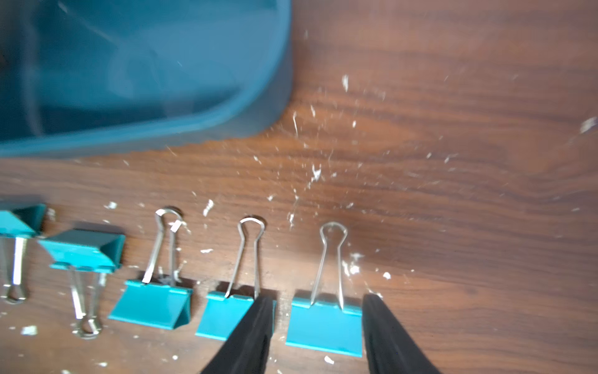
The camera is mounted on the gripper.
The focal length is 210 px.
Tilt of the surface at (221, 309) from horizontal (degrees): 38
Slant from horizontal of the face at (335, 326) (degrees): 39
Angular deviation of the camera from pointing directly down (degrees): 7
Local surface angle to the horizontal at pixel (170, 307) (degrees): 34
